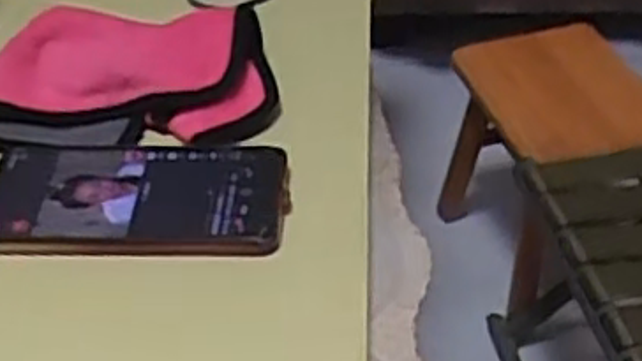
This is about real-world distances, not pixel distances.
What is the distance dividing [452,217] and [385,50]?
34.6cm

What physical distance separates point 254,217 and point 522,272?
23.95 inches

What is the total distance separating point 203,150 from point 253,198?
5.2 centimetres

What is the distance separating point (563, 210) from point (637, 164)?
0.330 feet

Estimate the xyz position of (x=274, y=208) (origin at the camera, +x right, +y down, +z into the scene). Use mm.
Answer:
(-25, 15, 564)

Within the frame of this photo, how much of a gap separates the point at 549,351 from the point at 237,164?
65.6 centimetres

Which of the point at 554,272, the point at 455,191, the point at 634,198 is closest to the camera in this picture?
the point at 634,198

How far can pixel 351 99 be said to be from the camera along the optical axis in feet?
2.98

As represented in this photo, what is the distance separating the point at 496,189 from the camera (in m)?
1.31

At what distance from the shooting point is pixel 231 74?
2.089 feet

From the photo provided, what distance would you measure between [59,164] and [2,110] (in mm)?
59

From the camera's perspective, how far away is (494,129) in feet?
4.00

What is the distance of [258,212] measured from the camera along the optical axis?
558 millimetres

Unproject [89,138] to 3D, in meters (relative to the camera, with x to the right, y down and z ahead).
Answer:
(-0.136, -0.025, 0.618)

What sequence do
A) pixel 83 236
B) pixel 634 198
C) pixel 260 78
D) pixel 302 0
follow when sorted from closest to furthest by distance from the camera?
pixel 83 236 < pixel 260 78 < pixel 302 0 < pixel 634 198

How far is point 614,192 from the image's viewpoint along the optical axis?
3.105 ft

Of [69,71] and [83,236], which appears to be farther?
[69,71]

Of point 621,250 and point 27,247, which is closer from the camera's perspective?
point 27,247

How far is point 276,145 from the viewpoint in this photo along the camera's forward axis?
23.80 inches

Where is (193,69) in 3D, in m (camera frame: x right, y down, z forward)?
(-0.082, -0.071, 0.668)

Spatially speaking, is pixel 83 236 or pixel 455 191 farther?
pixel 455 191

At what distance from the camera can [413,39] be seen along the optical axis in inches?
62.19

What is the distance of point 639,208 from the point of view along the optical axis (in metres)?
0.94
